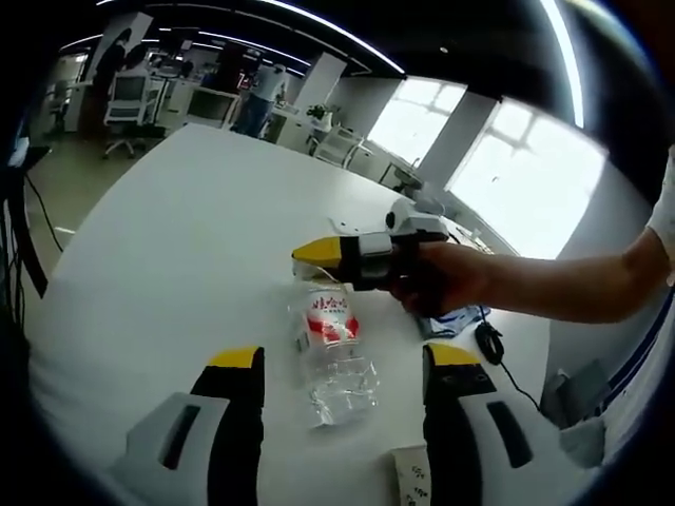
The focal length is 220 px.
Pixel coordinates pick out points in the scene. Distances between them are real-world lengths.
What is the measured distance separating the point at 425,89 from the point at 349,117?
7.332ft

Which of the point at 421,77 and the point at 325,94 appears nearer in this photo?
the point at 421,77

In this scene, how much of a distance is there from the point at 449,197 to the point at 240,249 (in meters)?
3.024

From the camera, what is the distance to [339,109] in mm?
5330

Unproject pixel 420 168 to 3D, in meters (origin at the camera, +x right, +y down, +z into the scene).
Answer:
(1.192, -1.285, 3.143)

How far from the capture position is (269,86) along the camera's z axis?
1892 mm

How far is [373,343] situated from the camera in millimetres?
259

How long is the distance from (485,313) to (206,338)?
611mm

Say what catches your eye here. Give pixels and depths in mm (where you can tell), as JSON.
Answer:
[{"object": "smooth white table", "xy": [179, 232], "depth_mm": 232}, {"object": "printed paper cup", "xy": [411, 477]}]

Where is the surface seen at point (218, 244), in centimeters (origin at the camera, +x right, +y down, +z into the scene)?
(-16.3, -0.9, 25.7)

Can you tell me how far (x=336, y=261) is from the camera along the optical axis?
217 millimetres

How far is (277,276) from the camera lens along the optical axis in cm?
27.0

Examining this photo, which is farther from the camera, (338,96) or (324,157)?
(338,96)

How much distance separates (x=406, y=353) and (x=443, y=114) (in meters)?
3.847

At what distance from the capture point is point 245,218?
1.082 feet

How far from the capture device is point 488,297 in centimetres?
20.9

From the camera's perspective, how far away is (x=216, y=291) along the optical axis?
0.204 metres

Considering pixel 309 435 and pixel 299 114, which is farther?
pixel 299 114
